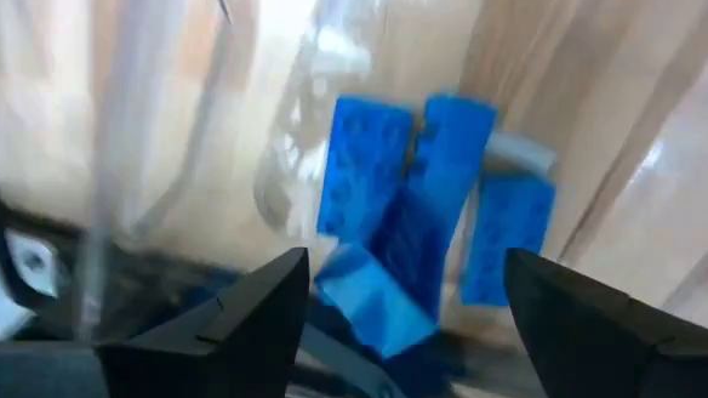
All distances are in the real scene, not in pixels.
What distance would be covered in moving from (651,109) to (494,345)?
0.484 ft

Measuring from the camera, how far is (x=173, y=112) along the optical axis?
19.4 centimetres

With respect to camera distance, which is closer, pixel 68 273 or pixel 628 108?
pixel 628 108

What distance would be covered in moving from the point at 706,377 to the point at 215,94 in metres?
0.193

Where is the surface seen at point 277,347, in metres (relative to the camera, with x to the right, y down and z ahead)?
(-0.016, 0.032, 0.084)

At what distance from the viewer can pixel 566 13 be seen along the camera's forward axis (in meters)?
0.157

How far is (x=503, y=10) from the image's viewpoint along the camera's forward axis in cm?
15.9

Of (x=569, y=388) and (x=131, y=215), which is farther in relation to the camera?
(x=131, y=215)

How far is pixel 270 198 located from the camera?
20.8cm

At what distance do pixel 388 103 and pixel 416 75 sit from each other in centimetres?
1.7

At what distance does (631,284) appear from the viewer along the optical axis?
208mm

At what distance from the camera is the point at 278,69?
180 millimetres

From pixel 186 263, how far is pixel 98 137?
0.082 meters

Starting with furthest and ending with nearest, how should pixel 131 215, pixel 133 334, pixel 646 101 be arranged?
1. pixel 131 215
2. pixel 133 334
3. pixel 646 101

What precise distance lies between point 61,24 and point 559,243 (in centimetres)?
26.3

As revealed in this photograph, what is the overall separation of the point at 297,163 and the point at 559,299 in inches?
5.74

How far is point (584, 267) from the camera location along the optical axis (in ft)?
0.675

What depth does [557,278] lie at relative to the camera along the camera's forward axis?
0.265ft

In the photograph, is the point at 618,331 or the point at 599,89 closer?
the point at 618,331

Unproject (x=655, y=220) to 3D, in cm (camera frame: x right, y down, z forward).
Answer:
(15.1, 1.1, 19.0)

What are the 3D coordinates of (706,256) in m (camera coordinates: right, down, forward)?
(0.183, 0.030, 0.196)

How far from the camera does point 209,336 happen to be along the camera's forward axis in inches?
2.41

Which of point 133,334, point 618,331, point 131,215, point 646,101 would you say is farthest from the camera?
point 131,215
